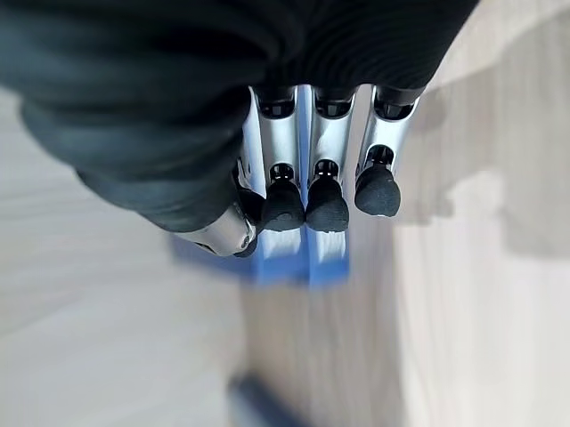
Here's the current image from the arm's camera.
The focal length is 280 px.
(1) From the viewpoint of this shot, is the spot at <413, 317> under 30 cm away?
Options: Yes | No
Solution: Yes
(2) Depth reading at the spot at <417, 132>?
Options: 10.5 cm | 18.4 cm
Solution: 18.4 cm
(3) Please report the distance between the lens and the spot at <451, 25>.
Options: 1.7 cm | 6.1 cm | 3.2 cm
Solution: 6.1 cm
(4) How far are the spot at <413, 317> and the spot at <545, 68> from each other?
Options: 10.0 cm | 16.1 cm | 26.0 cm | 6.2 cm
Solution: 16.1 cm
(5) Measure the straight-line distance from the spot at <489, 308> to the spot at <417, 132>.
Options: 11.5 cm | 108.0 cm | 51.2 cm | 24.3 cm
Solution: 11.5 cm
